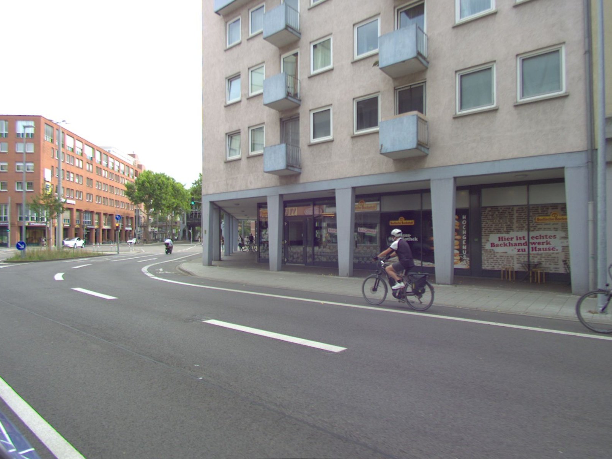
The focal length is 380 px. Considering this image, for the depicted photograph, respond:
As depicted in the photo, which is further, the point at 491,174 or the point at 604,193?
the point at 491,174

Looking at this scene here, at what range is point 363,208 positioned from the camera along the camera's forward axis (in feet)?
57.9

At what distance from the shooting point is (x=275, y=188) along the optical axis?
56.1 ft

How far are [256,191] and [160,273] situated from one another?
18.7ft

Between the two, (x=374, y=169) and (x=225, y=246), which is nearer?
(x=374, y=169)

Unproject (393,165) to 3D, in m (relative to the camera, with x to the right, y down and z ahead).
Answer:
(3.05, -2.21, 13.48)

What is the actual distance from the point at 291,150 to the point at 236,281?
597 cm

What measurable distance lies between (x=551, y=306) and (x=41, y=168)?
7741cm

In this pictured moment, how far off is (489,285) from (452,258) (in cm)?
130

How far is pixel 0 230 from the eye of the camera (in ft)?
225

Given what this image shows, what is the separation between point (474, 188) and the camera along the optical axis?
1460 cm

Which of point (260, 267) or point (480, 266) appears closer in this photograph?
point (480, 266)

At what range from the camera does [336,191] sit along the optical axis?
17215 millimetres

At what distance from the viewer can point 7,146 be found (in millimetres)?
68656

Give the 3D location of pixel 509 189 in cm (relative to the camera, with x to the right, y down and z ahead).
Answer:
(732, -142, 1389)

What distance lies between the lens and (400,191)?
16.5 m

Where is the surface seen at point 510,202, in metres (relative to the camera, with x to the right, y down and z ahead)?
(7.32, -0.94, 13.86)

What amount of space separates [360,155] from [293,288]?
5588 mm

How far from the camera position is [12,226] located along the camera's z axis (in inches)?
2544

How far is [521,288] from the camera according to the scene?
11064mm

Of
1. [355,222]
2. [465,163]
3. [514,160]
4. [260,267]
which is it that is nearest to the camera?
[514,160]

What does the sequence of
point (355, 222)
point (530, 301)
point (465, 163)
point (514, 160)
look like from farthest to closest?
point (355, 222)
point (465, 163)
point (514, 160)
point (530, 301)

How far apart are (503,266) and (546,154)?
473cm
